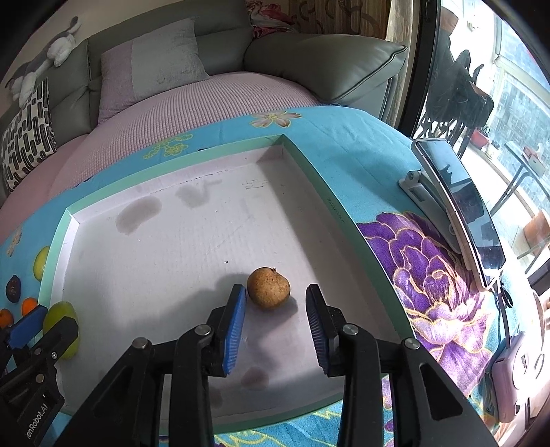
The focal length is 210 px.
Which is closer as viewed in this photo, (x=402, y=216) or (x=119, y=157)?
(x=402, y=216)

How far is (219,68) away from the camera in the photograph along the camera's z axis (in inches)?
24.73

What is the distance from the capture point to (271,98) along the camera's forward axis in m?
0.38

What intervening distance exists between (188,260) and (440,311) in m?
0.20

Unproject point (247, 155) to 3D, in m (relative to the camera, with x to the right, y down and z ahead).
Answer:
(-0.029, -0.089, 0.218)

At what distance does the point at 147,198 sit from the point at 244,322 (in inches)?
6.84

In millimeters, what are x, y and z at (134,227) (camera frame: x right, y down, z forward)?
(-141, -10, 180)

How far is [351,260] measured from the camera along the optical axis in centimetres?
14.5

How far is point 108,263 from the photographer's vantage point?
15.5 centimetres

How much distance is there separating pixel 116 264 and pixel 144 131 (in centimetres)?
31.2

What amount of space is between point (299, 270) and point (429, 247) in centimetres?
12.1

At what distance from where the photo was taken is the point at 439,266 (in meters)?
0.14

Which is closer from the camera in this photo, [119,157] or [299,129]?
[299,129]

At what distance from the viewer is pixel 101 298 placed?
0.13 m

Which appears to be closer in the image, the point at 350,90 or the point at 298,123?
the point at 298,123

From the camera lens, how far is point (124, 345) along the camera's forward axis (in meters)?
0.11

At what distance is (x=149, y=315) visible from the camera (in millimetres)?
129
